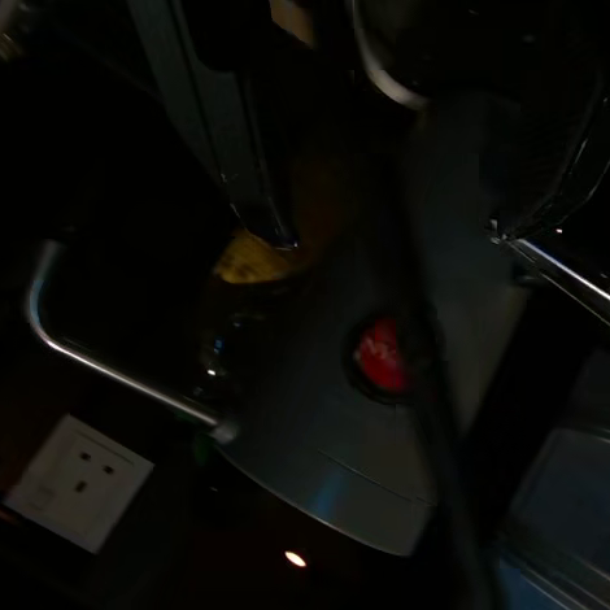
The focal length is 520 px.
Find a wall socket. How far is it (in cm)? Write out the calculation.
Pixel: (82, 480)
Edges: (49, 529), (108, 438)
Span in pixels = √((108 − 49)² + (529 − 438)²) = 108 px
True span ≈ 8.1 cm
Depth = focal length × true span / span in pixels = 520 × 8.1 / 108 = 39.0 cm
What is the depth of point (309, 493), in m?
0.228
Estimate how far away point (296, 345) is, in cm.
24.2
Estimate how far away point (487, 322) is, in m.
0.262
